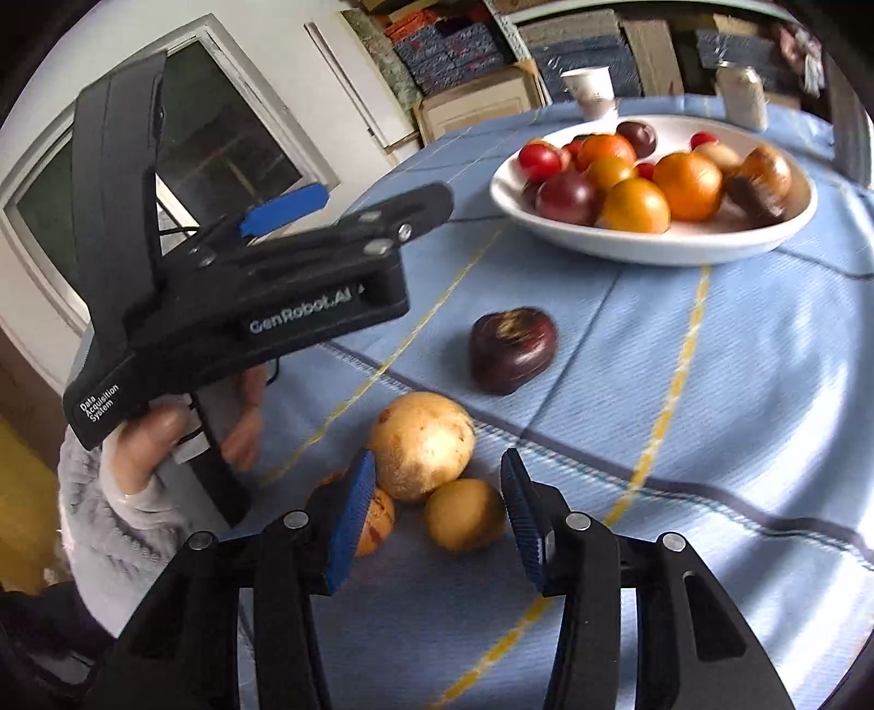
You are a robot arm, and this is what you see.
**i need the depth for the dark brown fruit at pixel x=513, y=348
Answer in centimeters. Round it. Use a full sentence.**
The distance between the lens and the dark brown fruit at pixel x=513, y=348 is 15 centimeters.

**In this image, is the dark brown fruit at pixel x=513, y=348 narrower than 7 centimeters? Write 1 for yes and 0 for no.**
1

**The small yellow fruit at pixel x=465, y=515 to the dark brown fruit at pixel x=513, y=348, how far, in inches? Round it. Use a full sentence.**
The actual distance between the small yellow fruit at pixel x=465, y=515 and the dark brown fruit at pixel x=513, y=348 is close to 3 inches.

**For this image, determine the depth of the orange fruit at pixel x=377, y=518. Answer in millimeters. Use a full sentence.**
The camera is separated from the orange fruit at pixel x=377, y=518 by 119 millimeters.

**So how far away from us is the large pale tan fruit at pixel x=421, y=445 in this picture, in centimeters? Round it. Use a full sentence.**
Along the camera's viewing axis, the large pale tan fruit at pixel x=421, y=445 is 12 centimeters out.

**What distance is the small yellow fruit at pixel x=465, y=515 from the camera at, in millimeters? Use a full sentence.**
The range from the camera to the small yellow fruit at pixel x=465, y=515 is 107 millimeters.

